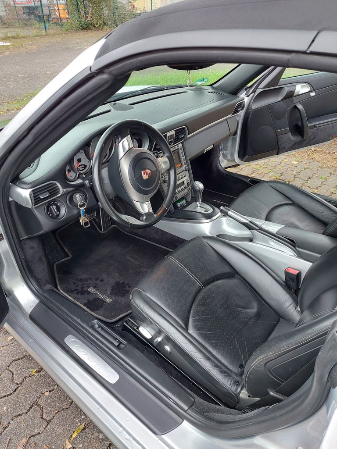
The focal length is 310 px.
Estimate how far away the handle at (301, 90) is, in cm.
213.7
